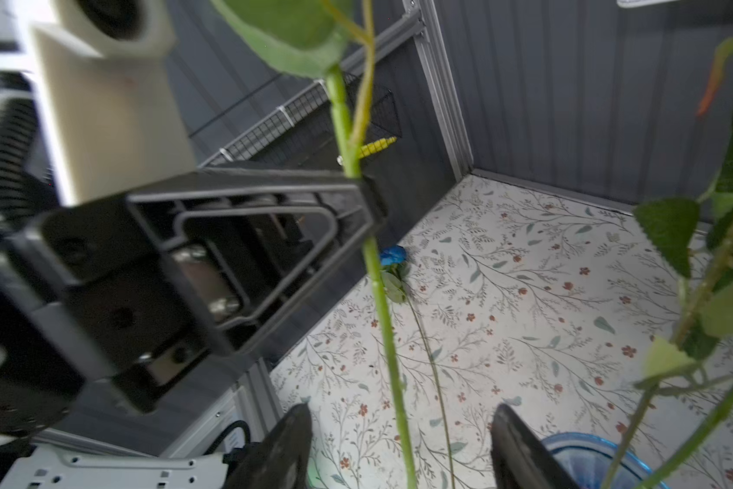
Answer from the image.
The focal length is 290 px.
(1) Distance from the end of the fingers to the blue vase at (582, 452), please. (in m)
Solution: 0.194
